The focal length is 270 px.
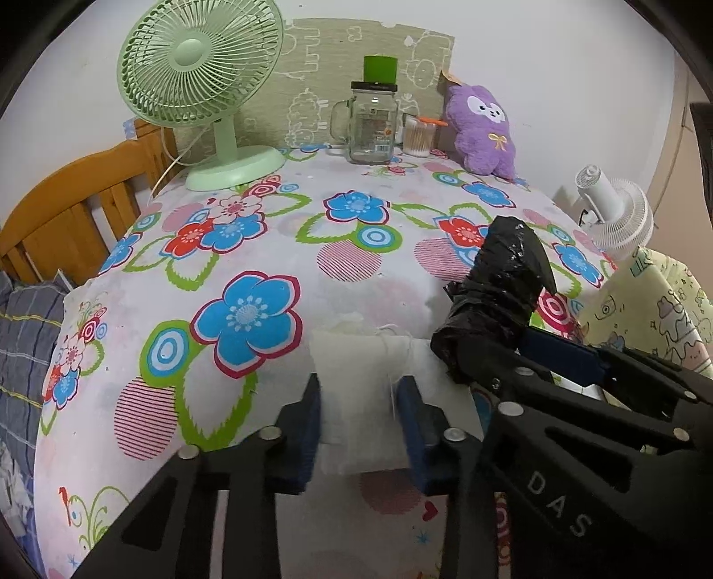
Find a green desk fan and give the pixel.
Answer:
(201, 89)

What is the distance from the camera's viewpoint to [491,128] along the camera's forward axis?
1.238 feet

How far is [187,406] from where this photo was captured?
0.443ft

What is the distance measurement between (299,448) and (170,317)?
16.8 cm

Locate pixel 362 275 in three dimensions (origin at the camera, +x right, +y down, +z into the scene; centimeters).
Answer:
(0.2, -2.9, 21.6)

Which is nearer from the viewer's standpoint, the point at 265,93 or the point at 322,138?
the point at 265,93

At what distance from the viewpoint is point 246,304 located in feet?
0.624

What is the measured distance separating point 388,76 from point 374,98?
0.046 meters

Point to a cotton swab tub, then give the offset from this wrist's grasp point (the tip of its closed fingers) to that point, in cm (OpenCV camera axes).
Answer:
(419, 136), offset (11.1, -35.8, 29.3)

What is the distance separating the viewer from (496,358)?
0.101 meters

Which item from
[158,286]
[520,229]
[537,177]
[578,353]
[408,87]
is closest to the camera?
[578,353]

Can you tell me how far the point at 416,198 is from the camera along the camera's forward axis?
1.046ft

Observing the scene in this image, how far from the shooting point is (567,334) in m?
0.186

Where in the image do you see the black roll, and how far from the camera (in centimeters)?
(504, 276), 13.3 centimeters

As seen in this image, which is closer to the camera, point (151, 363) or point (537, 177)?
point (151, 363)

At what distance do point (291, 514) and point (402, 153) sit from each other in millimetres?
552

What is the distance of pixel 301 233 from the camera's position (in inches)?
9.95

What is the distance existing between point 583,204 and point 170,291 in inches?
44.10

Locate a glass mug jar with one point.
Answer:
(372, 120)

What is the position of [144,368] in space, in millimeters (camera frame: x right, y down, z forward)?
(-152, 40, 147)

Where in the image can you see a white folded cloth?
(357, 379)

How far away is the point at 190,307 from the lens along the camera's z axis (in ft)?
0.608
